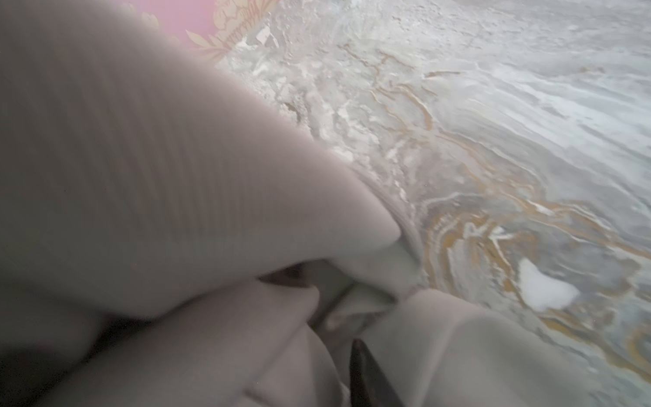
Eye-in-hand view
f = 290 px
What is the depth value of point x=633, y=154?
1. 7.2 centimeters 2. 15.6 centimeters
2.
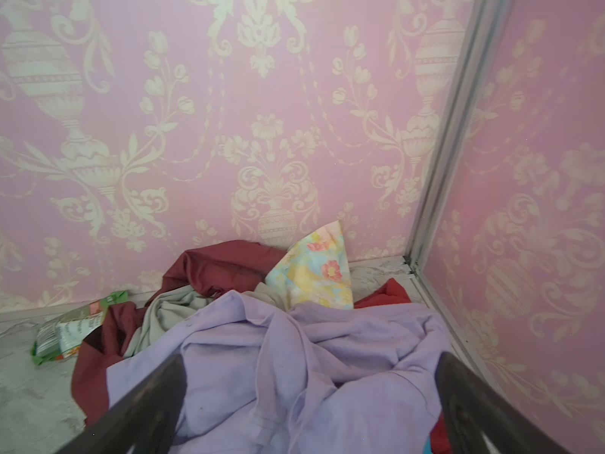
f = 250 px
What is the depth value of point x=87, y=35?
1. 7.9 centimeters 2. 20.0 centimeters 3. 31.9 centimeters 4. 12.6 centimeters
3.
